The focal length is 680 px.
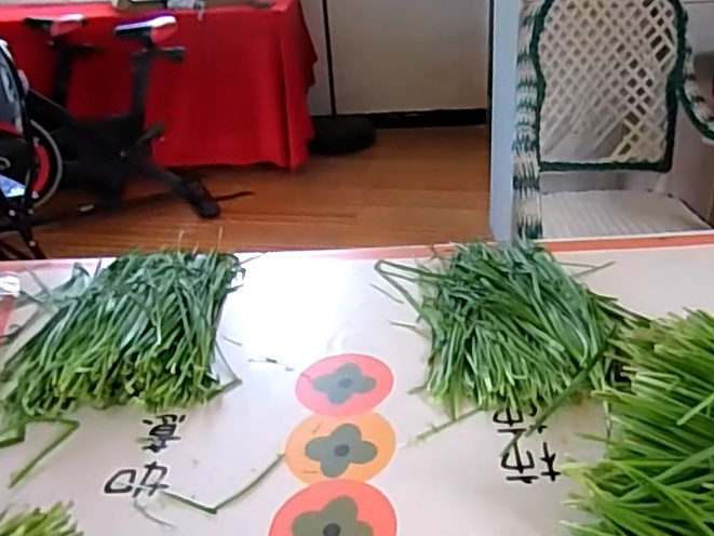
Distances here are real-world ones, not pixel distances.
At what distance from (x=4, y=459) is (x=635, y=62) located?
5.895 ft

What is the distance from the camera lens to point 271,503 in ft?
1.80

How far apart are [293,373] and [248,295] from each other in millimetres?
190

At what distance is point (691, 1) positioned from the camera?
1.84m

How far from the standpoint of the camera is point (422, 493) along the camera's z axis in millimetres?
540

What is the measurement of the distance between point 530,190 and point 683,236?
663 millimetres

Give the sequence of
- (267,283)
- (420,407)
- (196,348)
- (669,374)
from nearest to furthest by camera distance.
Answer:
(669,374), (420,407), (196,348), (267,283)

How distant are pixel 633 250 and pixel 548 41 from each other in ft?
3.73

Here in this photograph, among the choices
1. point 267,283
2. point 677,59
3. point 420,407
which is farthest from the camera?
point 677,59

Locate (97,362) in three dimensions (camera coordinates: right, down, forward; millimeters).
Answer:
(-244, 90, 665)

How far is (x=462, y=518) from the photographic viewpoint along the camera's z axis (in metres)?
0.52

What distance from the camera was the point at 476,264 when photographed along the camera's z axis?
860mm

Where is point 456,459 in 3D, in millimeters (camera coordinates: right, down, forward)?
(85, 163, 570)

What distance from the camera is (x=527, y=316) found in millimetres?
721

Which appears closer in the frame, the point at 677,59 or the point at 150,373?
the point at 150,373

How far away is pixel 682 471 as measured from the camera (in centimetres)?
44.4

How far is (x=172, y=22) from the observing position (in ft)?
8.80

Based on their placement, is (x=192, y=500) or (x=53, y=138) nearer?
(x=192, y=500)

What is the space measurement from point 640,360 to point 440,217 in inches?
86.02

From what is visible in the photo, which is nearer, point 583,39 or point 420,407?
point 420,407

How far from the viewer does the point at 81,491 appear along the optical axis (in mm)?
576

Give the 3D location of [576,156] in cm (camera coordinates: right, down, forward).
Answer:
(64.4, -32.8, 195.9)

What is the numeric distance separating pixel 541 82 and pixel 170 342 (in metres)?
1.44
